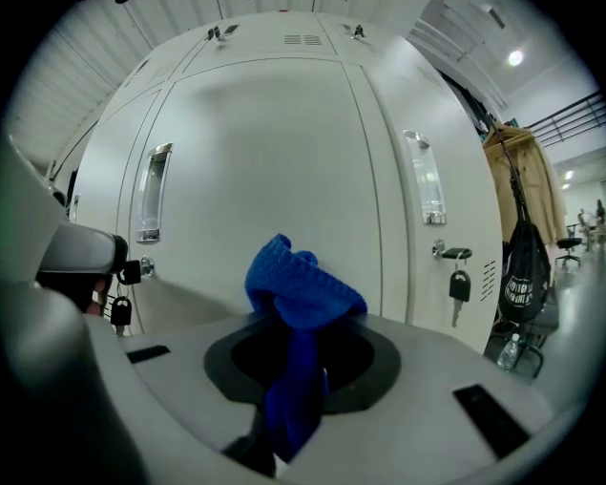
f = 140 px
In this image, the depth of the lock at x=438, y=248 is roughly 4.5 inches.
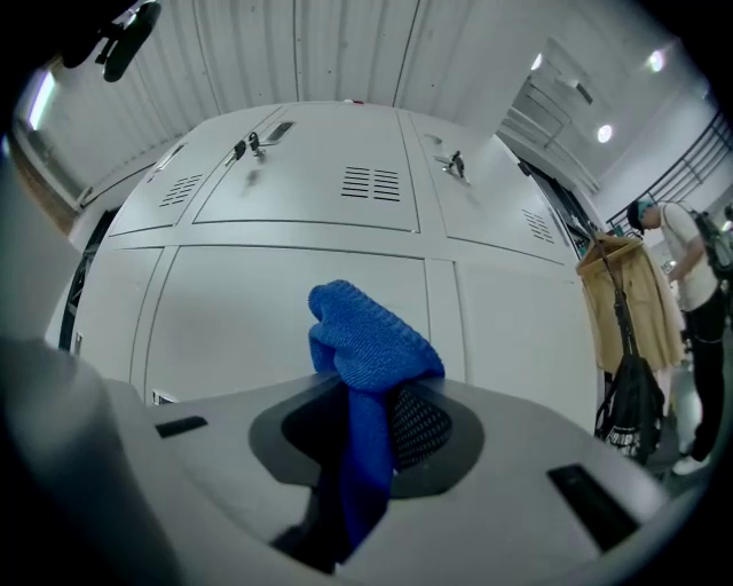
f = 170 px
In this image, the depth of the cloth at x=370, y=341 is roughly 3.3 inches.
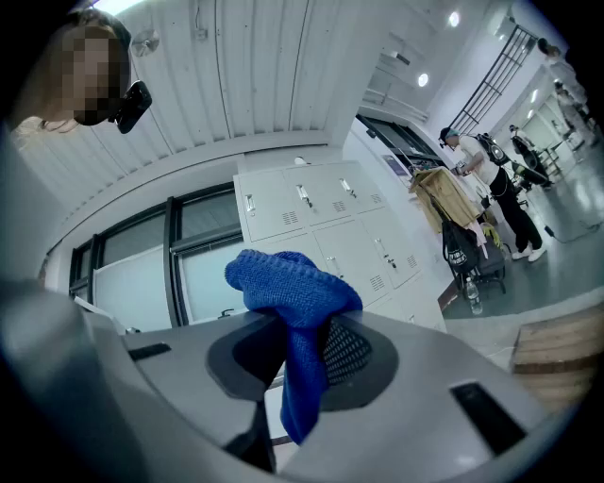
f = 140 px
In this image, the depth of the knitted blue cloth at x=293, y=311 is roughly 3.1 inches.
